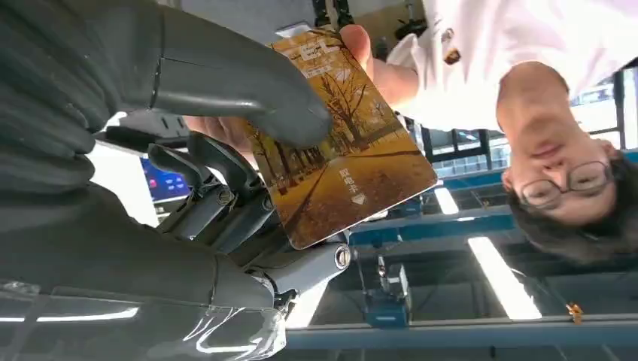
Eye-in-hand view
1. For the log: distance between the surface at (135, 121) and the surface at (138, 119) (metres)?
Going straight from the surface at (135, 121) to the surface at (138, 119) covers 0.01 m.
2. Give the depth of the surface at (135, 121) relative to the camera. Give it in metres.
The camera sees the surface at (135, 121) at a depth of 1.26 m.
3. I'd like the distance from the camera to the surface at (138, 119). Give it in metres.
As far as I can tell, the surface at (138, 119) is 1.26 m from the camera.
